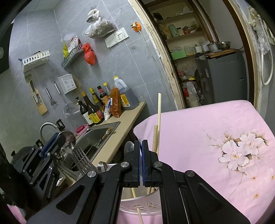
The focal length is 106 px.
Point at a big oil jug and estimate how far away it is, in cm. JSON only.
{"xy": [124, 93], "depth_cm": 67.1}
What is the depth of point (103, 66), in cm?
71.3
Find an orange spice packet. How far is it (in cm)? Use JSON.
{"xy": [115, 103], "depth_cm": 69.2}
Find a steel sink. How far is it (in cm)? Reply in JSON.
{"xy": [98, 135], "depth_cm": 69.7}
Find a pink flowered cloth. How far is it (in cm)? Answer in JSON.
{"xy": [214, 120], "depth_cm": 30.9}
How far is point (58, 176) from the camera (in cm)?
9.9
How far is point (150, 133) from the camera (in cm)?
39.1
